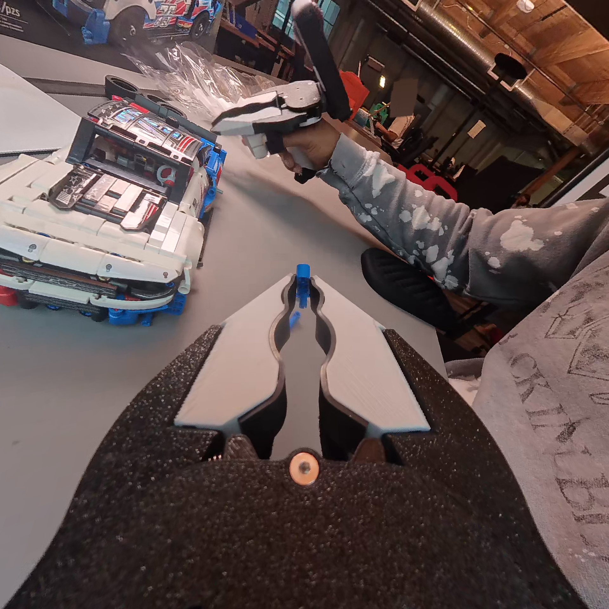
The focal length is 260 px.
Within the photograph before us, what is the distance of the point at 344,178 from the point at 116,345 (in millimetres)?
373

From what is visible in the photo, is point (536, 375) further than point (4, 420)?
Yes

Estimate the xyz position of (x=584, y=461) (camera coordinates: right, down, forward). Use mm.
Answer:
(200, 112, 182)

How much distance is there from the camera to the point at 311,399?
20.2cm

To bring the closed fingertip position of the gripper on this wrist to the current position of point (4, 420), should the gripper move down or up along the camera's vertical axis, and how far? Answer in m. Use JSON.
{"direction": "down", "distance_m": 0.067}

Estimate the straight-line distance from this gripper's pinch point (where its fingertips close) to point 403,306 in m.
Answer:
0.267

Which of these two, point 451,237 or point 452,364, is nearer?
point 452,364

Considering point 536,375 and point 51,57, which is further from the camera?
point 51,57

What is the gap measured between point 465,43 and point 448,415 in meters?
7.311

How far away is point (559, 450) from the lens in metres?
0.196

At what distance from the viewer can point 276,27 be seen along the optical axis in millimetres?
4431

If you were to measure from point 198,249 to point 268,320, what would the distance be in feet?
0.398

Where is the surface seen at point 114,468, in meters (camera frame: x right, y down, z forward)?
(-0.041, 0.035, 0.055)

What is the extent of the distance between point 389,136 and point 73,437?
3778 mm

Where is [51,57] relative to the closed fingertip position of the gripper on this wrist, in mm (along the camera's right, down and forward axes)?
(-353, -331, 205)

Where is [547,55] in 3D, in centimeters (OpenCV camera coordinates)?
(424.5, -435.0, 446.7)

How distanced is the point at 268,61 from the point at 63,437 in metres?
4.773

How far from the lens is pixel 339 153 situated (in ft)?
1.263

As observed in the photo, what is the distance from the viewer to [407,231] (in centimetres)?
41.5

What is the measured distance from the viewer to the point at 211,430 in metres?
0.063

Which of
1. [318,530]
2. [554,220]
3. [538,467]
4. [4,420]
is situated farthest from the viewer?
[554,220]

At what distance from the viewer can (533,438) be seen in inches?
8.36

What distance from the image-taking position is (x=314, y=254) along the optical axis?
0.360m

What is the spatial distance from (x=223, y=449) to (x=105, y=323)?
15.0cm

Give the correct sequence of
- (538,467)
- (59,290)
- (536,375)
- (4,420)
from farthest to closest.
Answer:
(536,375), (538,467), (59,290), (4,420)

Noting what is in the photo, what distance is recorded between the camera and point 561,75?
15.200ft

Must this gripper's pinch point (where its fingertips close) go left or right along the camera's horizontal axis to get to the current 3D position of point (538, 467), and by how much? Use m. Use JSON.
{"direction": "right", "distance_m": 0.180}
